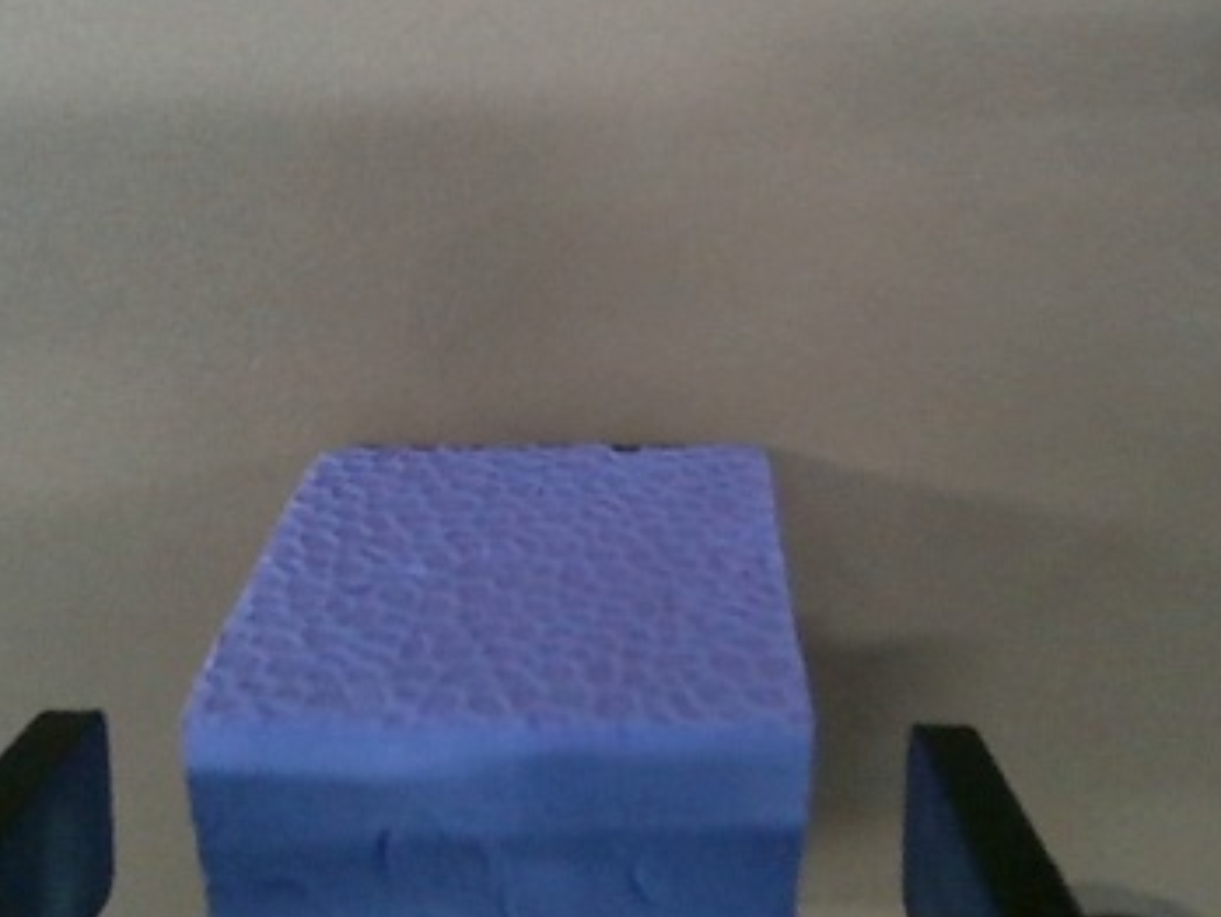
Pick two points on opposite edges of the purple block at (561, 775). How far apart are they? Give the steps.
Physical size ≈ 5.4 cm
Endpoints: (190, 775), (806, 775)
Size in the image = 806 - 190 = 616 px
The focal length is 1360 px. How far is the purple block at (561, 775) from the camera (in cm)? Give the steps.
Distance from the camera = focal length * physical size / size in the image = 1360 * 5.4 / 616 = 11.9 cm
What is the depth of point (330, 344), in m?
0.17
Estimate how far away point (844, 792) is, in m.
0.19
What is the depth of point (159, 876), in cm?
19.7
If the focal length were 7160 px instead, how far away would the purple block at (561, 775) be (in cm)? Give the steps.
Distance from the camera = focal length * physical size / size in the image = 7160 * 5.4 / 616 = 62.8 cm
